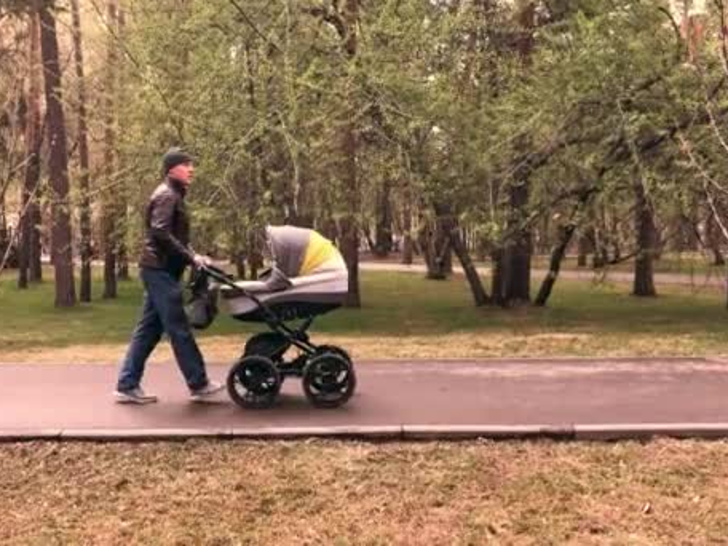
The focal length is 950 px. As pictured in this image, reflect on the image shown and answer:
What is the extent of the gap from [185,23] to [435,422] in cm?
1112

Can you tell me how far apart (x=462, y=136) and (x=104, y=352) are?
7279 mm

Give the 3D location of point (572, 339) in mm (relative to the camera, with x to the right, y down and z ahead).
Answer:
(2789, 887, 12744)

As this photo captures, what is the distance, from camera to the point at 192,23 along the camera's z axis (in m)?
15.7

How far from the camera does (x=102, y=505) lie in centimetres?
520

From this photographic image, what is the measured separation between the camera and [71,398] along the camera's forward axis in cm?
788

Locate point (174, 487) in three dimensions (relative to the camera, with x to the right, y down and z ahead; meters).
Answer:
(-1.09, 1.23, 5.43)

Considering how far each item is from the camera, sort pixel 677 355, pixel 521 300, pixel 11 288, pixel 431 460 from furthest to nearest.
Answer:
pixel 11 288
pixel 521 300
pixel 677 355
pixel 431 460

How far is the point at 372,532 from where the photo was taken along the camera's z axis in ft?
15.9

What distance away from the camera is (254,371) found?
24.1 ft

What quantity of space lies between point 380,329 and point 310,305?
10.00 metres

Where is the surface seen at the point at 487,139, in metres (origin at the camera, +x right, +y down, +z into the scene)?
(2.09, -2.25, 16.04)

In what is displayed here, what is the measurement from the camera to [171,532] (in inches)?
190

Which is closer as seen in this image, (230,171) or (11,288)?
(230,171)

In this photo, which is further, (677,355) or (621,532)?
(677,355)

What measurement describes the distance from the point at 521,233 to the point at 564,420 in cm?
1004

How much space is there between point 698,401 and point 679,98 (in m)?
7.96

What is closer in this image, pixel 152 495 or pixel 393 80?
pixel 152 495

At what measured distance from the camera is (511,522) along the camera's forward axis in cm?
493

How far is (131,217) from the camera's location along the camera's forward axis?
57.0 ft

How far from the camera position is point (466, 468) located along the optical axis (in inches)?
225

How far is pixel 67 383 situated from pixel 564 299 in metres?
18.2

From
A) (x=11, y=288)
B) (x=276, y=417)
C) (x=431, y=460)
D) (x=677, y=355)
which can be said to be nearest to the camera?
(x=431, y=460)
